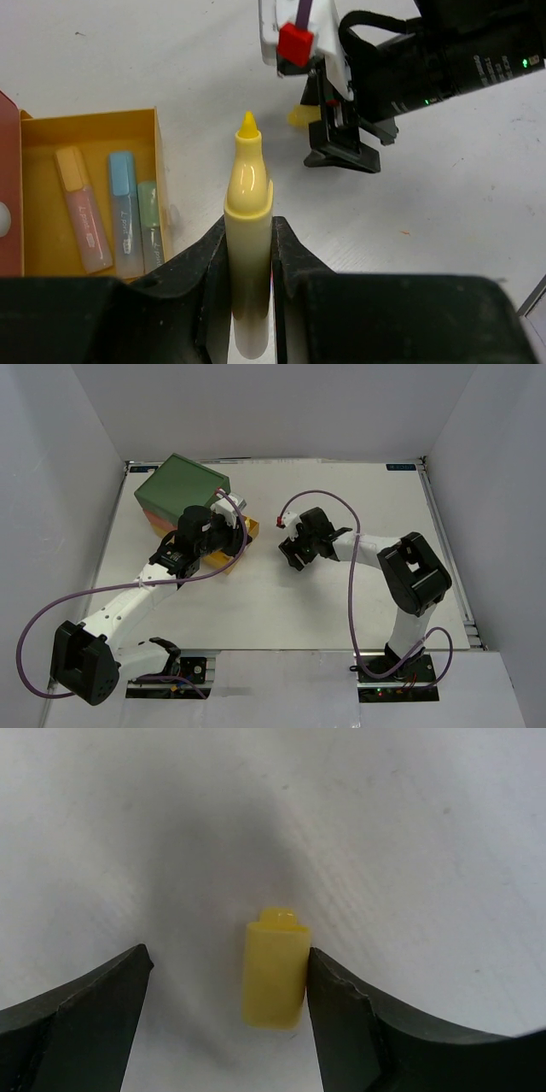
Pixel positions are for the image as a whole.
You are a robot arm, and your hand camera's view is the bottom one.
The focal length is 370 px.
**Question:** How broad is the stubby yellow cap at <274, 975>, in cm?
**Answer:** 2.4 centimeters or so.

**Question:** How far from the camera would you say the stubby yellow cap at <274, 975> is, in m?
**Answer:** Approximately 0.136 meters.

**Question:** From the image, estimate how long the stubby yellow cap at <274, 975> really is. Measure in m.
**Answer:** Estimated 0.046 meters.

